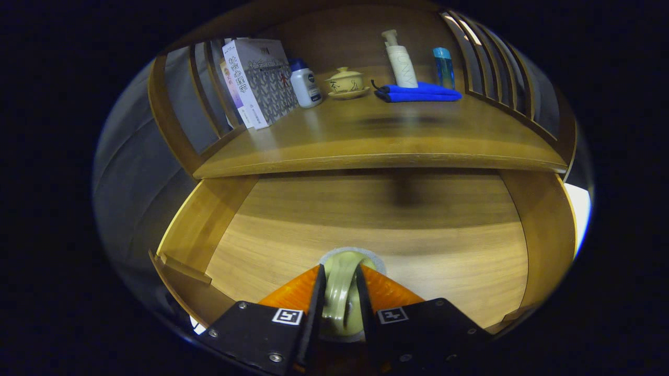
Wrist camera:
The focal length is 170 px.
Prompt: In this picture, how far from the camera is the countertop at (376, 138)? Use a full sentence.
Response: The distance from the camera to the countertop at (376, 138) comes out to 13.8 centimetres.

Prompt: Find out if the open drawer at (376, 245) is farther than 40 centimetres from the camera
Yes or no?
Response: No

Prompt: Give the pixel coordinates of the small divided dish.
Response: No small divided dish in view, so I can't say.

